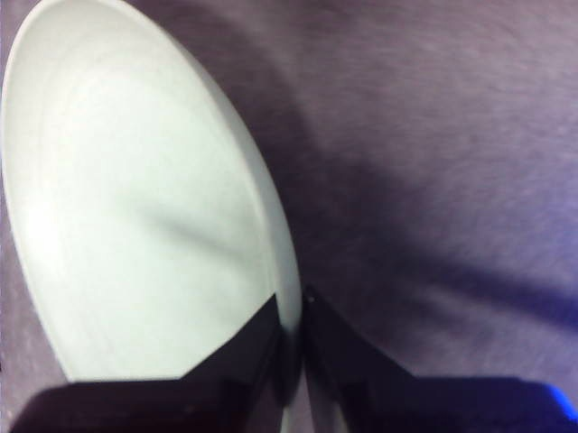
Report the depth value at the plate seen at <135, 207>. 7.0 in
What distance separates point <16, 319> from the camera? 11.8 in
